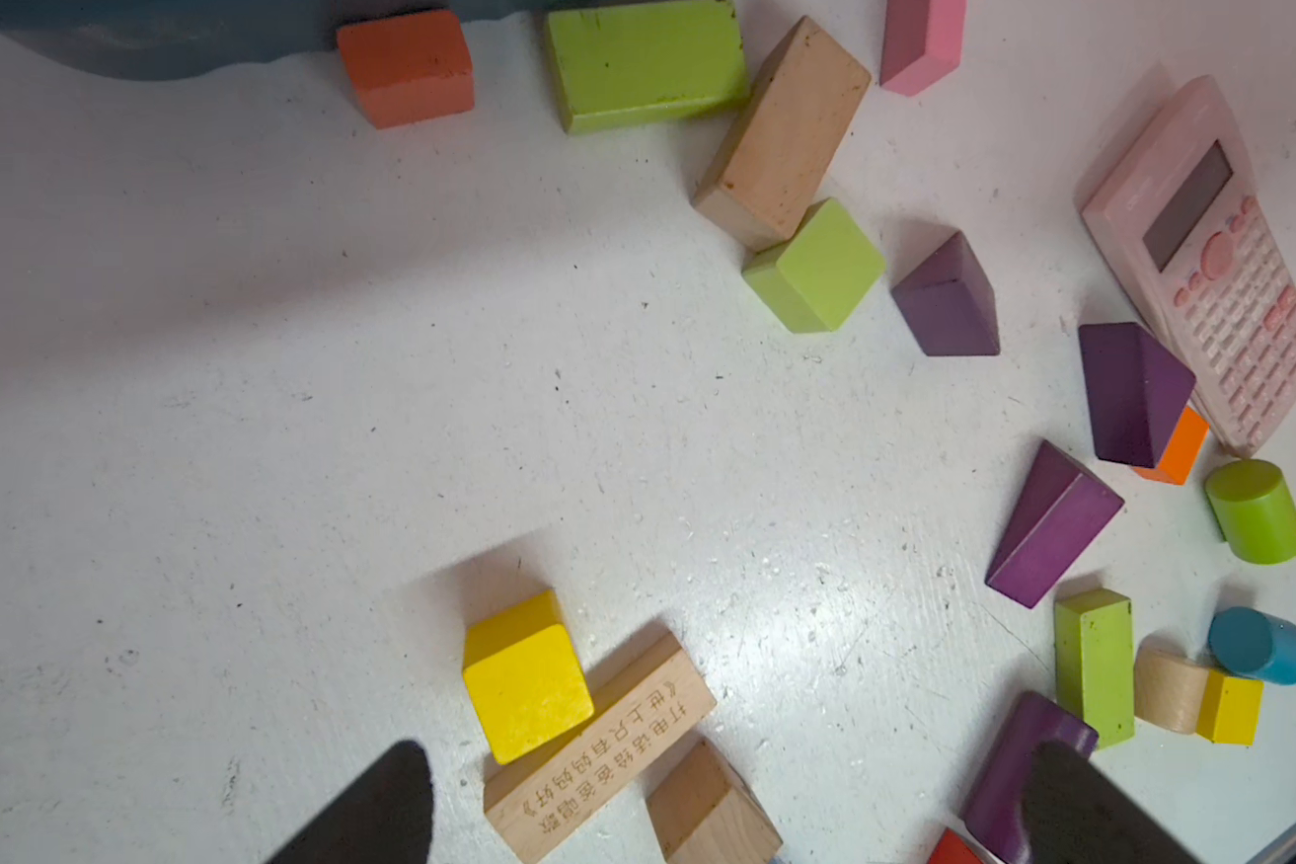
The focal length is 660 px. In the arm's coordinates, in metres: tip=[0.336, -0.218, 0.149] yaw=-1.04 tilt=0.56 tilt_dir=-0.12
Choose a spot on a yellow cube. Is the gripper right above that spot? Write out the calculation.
Yellow cube: pixel (522, 674)
Going straight down, the gripper lands at: (584, 561)
Offset right in the image: about -0.022 m
Offset up in the image: about -0.022 m
Image right, in the arm's axes = (cos(yaw), sin(yaw)) = (cos(-1.04), sin(-1.04)) = (0.506, -0.862)
Image up, in the arm's axes = (-sin(yaw), cos(yaw)) = (0.862, 0.506)
Move = offset right * image right + offset up * image up = -0.022 * (0.506, -0.862) + (-0.022) * (0.862, 0.506) = (-0.030, 0.008) m
New position = tip + move = (0.336, -0.218) + (-0.030, 0.008) = (0.306, -0.210) m
Length of the move = sqrt((-0.030)^2 + 0.008^2) = 0.031 m
Lined up (within 0.02 m)? 0.031 >= 0.02, so no
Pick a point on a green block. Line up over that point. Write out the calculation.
Green block: pixel (648, 61)
Going straight down, the gripper lands at: (584, 561)
Offset right in the image: about 0.018 m
Offset up in the image: about 0.145 m
Image right, in the arm's axes = (cos(yaw), sin(yaw)) = (cos(-1.04), sin(-1.04)) = (0.506, -0.862)
Image up, in the arm's axes = (-sin(yaw), cos(yaw)) = (0.862, 0.506)
Move = offset right * image right + offset up * image up = 0.018 * (0.506, -0.862) + 0.145 * (0.862, 0.506) = (0.134, 0.058) m
New position = tip + move = (0.336, -0.218) + (0.134, 0.058) = (0.470, -0.160) m
Length of the move = sqrt(0.134^2 + 0.058^2) = 0.146 m
Lined up before the move (within 0.02 m)? 0.146 >= 0.02, so no
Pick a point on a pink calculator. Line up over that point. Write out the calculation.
Pink calculator: pixel (1174, 213)
Going straight down, the gripper lands at: (584, 561)
Offset right in the image: about 0.242 m
Offset up in the image: about 0.120 m
Image right, in the arm's axes = (cos(yaw), sin(yaw)) = (cos(-1.04), sin(-1.04)) = (0.506, -0.862)
Image up, in the arm's axes = (-sin(yaw), cos(yaw)) = (0.862, 0.506)
Move = offset right * image right + offset up * image up = 0.242 * (0.506, -0.862) + 0.120 * (0.862, 0.506) = (0.226, -0.148) m
New position = tip + move = (0.336, -0.218) + (0.226, -0.148) = (0.562, -0.366) m
Length of the move = sqrt(0.226^2 + (-0.148)^2) = 0.270 m
Lined up before the move (within 0.02 m)? 0.270 >= 0.02, so no
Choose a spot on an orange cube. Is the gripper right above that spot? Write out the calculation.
Orange cube: pixel (404, 57)
Going straight down, the gripper lands at: (584, 561)
Offset right in the image: about -0.049 m
Offset up in the image: about 0.131 m
Image right, in the arm's axes = (cos(yaw), sin(yaw)) = (cos(-1.04), sin(-1.04)) = (0.506, -0.862)
Image up, in the arm's axes = (-sin(yaw), cos(yaw)) = (0.862, 0.506)
Move = offset right * image right + offset up * image up = -0.049 * (0.506, -0.862) + 0.131 * (0.862, 0.506) = (0.088, 0.109) m
New position = tip + move = (0.336, -0.218) + (0.088, 0.109) = (0.424, -0.109) m
Length of the move = sqrt(0.088^2 + 0.109^2) = 0.140 m
Lined up (within 0.02 m)? 0.140 >= 0.02, so no
